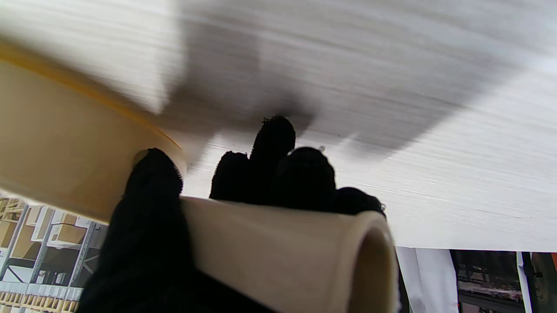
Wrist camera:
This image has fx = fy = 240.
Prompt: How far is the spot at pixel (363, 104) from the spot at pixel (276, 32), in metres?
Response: 0.041 m

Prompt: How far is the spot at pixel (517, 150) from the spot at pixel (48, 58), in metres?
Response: 0.189 m

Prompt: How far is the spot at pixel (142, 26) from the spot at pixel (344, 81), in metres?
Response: 0.062 m

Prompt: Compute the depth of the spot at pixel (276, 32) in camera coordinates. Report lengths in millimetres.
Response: 62 mm

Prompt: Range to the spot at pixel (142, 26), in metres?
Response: 0.067 m

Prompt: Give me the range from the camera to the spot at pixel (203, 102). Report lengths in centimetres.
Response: 10.1 cm

